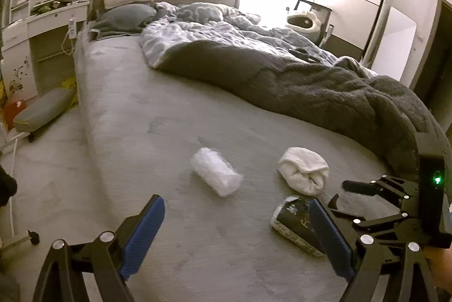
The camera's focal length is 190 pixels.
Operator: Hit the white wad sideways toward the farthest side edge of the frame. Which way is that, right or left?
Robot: left
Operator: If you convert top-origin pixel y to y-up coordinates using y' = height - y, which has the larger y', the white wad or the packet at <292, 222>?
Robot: the white wad
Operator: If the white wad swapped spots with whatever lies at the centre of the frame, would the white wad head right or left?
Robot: left
